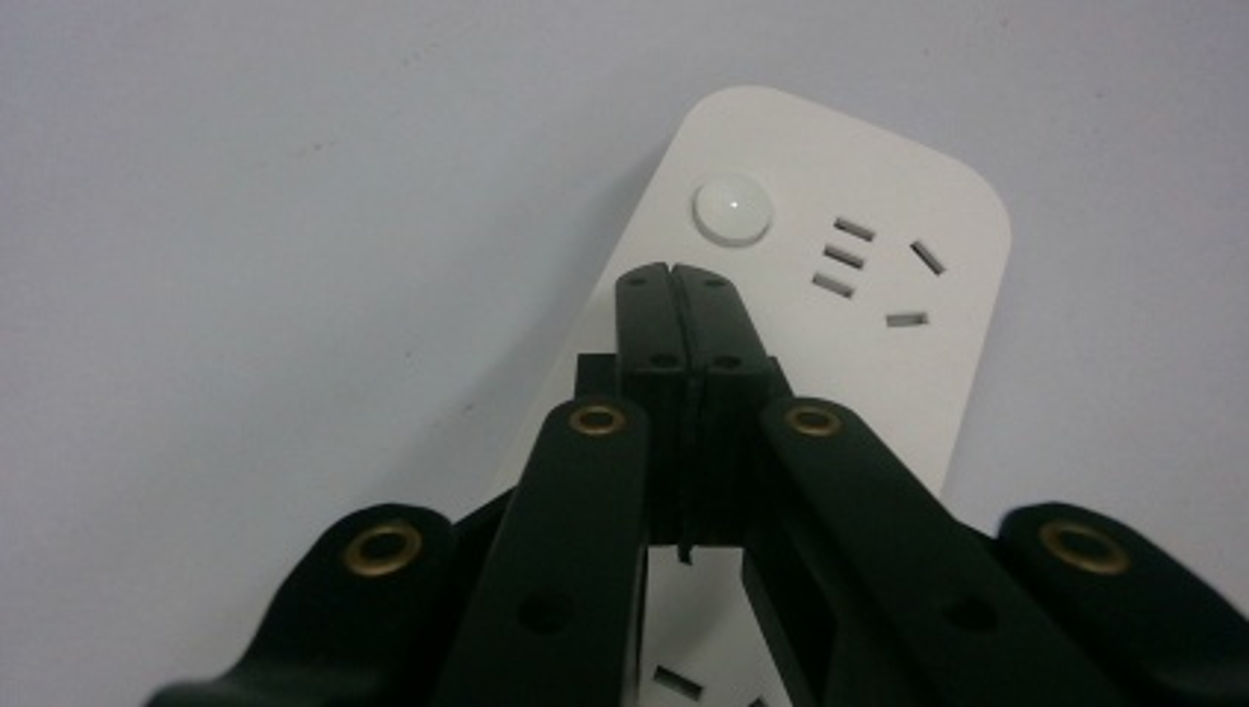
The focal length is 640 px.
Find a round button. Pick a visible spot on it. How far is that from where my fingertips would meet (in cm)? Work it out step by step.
Where the fingertips would meet: pixel (681, 365), depth: about 11.2 cm
Round button: pixel (732, 198), depth: about 12.2 cm
Forward = object depth - fingertip depth = 12.2 - 11.2 = 1.0 cm
Right of the fingertips: about 1.1 cm
Down from the fingertips: about -3.2 cm
Straight-line distance = sqrt(forward^2 + right^2 + down^2) = sqrt(1.0^2 + 1.1^2 + (-3.2)^2) = 3.5 cm
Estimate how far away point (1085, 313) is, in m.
0.15
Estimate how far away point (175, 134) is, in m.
0.16
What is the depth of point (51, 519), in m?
0.13
